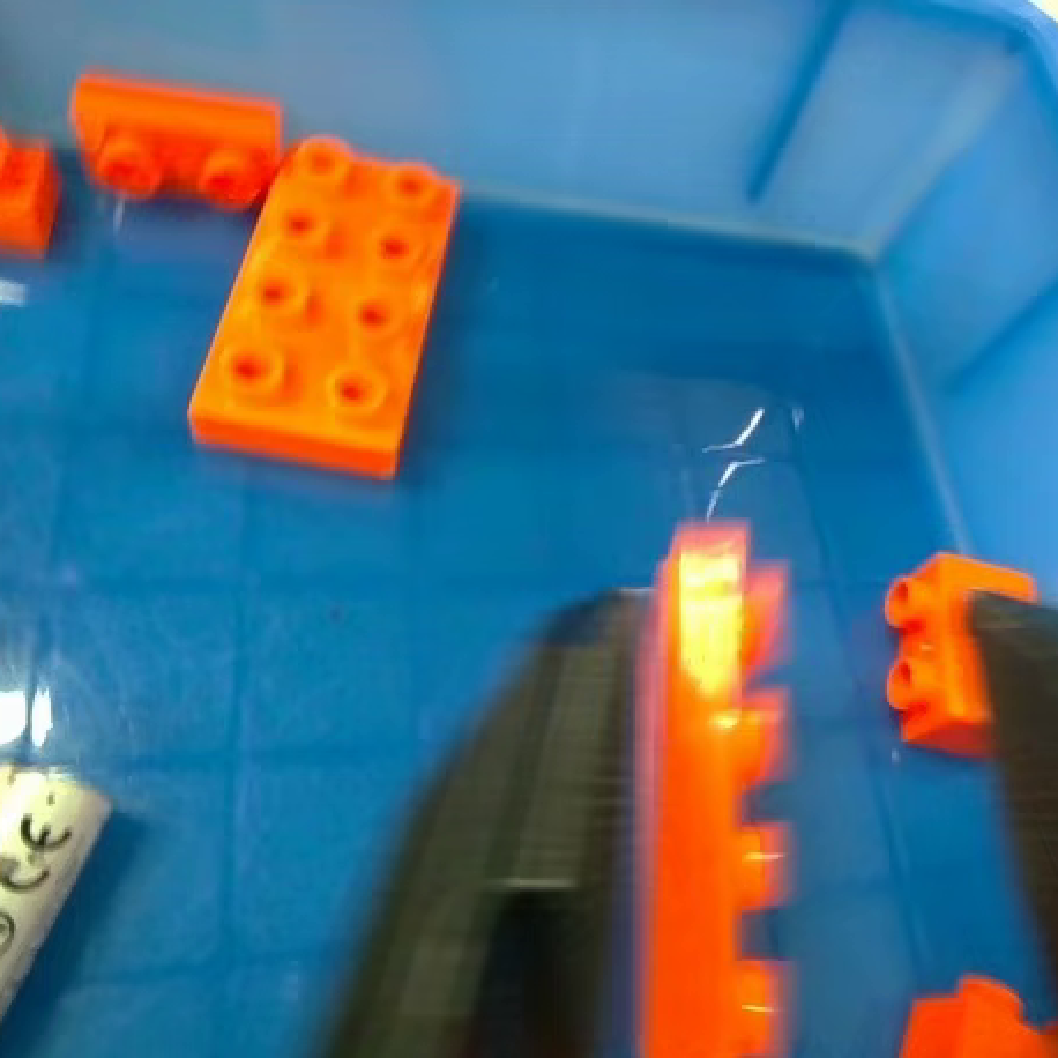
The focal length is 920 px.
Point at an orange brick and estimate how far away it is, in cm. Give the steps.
Location: (310, 370)
Edges: (237, 284), (426, 327)
Span in the image = sqrt((426 - 237)**2 + (327 - 284)**2) = 194 px
Physical span ~ 3.4 cm
Distance from the camera = focal length * physical span / span in the image = 920 * 3.4 / 194 = 16.1 cm
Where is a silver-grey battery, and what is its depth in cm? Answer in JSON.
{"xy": [8, 865], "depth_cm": 11.1}
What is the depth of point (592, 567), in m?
0.169
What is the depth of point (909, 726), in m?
0.168
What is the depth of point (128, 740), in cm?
13.3
